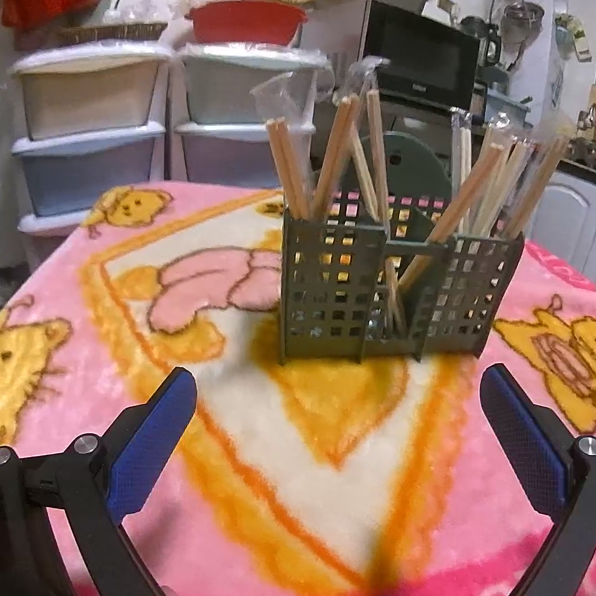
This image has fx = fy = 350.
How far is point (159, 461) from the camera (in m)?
0.079
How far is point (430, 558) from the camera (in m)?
0.129
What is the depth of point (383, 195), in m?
0.216
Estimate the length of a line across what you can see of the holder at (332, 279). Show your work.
Physical size ≈ 13.0 cm
Edge pixels: (399, 196), (403, 354)
Size in pixels = √((403 - 399)² + (354 - 196)²) = 158 px
